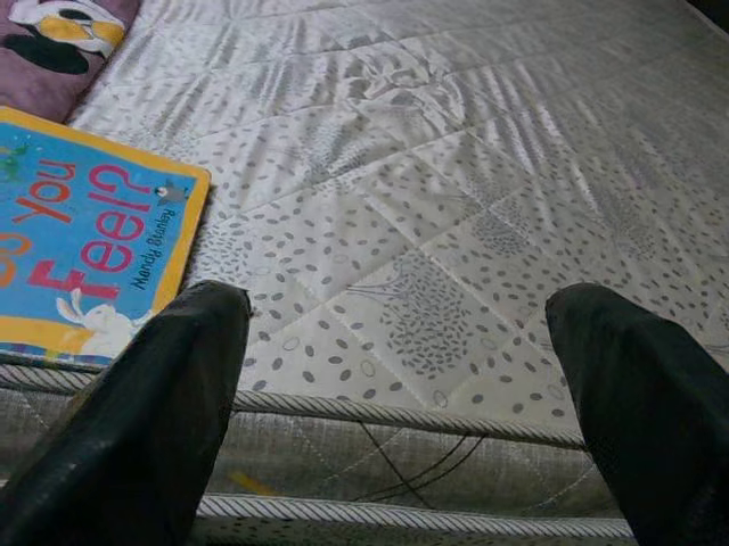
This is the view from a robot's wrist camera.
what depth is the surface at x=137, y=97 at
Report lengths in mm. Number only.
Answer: 405
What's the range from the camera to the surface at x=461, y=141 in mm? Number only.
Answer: 491
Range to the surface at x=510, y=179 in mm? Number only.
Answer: 467
